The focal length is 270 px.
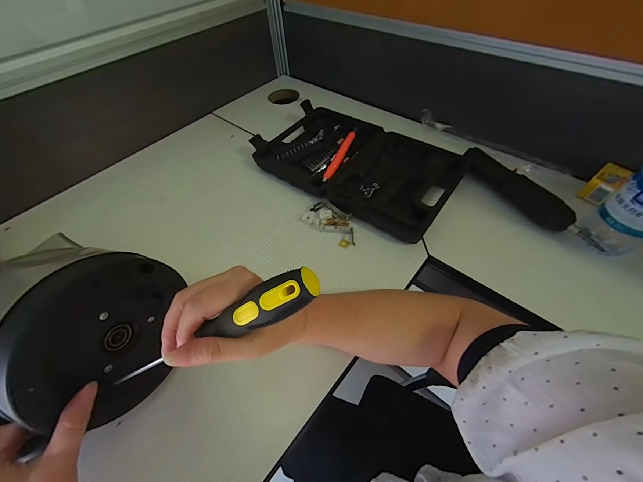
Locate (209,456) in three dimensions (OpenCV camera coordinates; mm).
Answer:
(-112, 216, 272)

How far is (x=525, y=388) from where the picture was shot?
216 mm

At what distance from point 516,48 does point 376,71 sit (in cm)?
30.9

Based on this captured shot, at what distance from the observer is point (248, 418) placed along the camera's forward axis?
0.959ft

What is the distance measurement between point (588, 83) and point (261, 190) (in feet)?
1.683

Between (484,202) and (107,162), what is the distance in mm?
762

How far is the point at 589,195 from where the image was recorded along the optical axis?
0.419m

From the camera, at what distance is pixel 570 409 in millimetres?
185

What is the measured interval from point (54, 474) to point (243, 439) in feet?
0.481

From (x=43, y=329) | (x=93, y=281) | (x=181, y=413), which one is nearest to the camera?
(x=43, y=329)

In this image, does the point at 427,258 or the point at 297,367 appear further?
the point at 427,258

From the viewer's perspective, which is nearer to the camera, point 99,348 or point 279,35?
point 99,348

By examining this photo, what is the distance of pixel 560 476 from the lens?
0.540 feet

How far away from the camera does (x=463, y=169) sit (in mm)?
463

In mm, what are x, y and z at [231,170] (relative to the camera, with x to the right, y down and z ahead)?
(-176, -138, 531)

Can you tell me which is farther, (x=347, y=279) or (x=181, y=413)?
(x=347, y=279)

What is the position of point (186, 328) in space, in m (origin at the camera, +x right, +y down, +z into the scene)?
(-0.098, 0.063, 0.197)

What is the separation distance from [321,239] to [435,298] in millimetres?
182

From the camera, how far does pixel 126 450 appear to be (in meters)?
0.270

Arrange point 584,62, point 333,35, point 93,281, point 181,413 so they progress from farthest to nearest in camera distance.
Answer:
point 333,35 > point 584,62 > point 181,413 > point 93,281

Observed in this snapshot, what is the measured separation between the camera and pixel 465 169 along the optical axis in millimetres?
462

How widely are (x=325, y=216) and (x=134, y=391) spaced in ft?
1.037

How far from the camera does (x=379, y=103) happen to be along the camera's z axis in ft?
2.270
